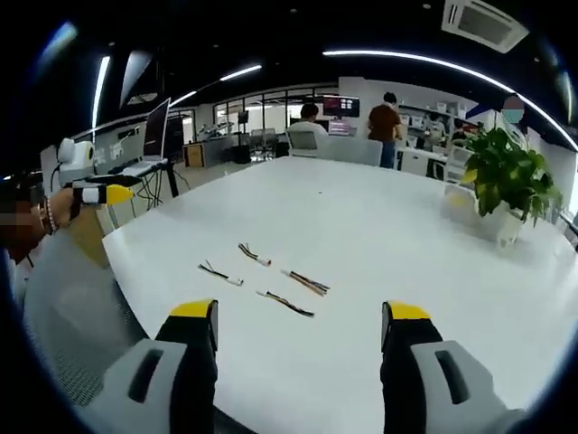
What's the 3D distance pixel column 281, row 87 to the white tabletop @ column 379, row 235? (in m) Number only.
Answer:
6.545
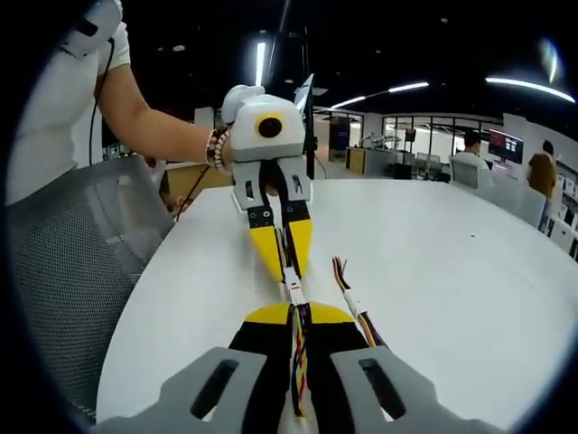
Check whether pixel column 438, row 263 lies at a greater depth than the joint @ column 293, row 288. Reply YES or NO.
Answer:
YES
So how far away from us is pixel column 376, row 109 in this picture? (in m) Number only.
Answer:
5.205
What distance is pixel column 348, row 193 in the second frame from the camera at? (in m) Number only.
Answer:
0.529
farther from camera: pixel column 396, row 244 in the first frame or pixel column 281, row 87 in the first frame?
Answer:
pixel column 281, row 87 in the first frame
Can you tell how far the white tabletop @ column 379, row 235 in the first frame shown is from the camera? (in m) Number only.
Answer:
0.395
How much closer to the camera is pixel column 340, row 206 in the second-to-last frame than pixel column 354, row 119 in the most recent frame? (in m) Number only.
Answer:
4.849
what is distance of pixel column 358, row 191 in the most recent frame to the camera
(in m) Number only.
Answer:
0.552
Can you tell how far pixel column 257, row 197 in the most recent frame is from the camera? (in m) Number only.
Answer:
0.178
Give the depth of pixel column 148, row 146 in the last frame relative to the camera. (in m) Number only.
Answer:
0.237
